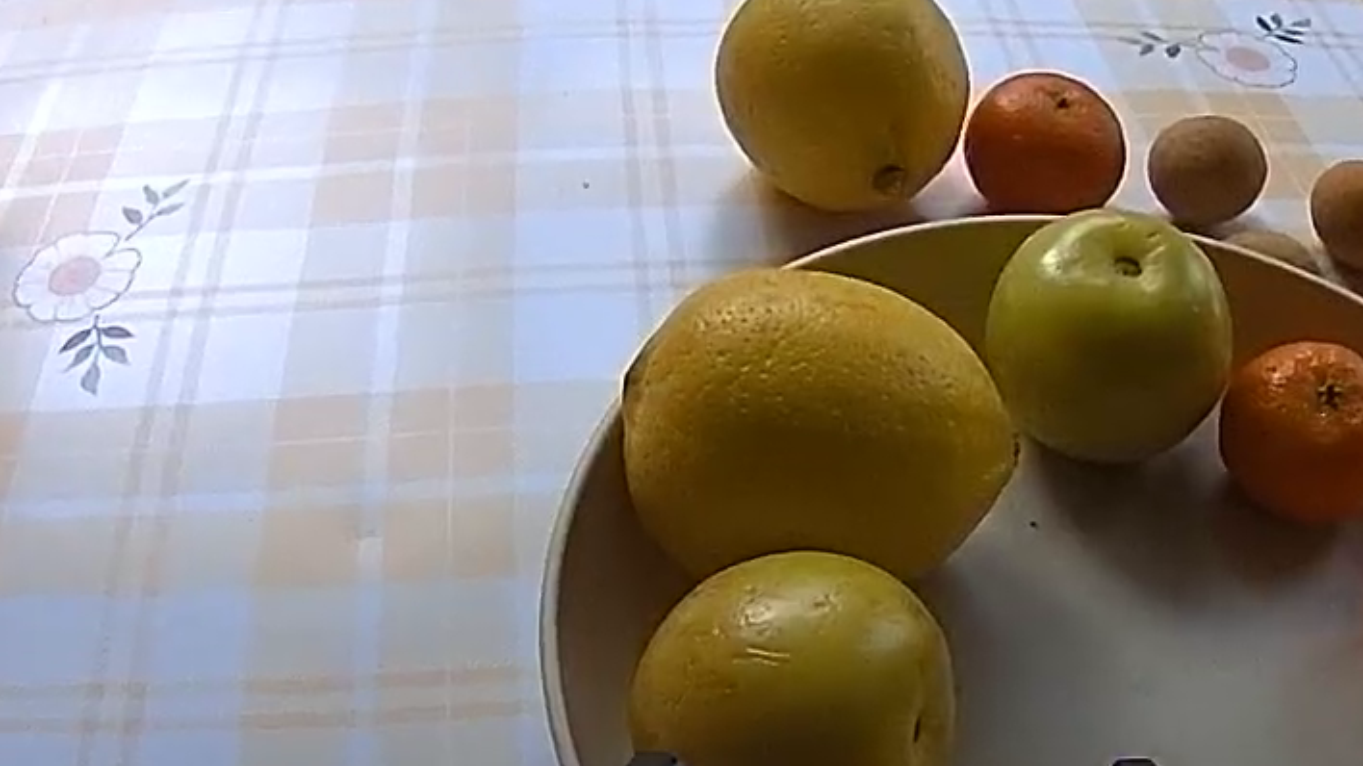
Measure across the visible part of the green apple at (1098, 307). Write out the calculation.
Physical span ~ 4.7 cm
Edge pixels: (1068, 217), (1148, 457)
Span in the image = sqrt((1148 - 1068)**2 + (457 - 217)**2) = 253 px
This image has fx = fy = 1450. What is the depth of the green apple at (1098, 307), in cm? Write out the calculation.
Distance = focal length * physical span / span in the image = 1450 * 4.7 / 253 = 26.9 cm
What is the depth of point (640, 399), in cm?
22.4
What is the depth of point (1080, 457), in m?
0.272
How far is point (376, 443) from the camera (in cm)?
26.9
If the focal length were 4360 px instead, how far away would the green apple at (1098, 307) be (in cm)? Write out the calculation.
Distance = focal length * physical span / span in the image = 4360 * 4.7 / 253 = 81.0 cm
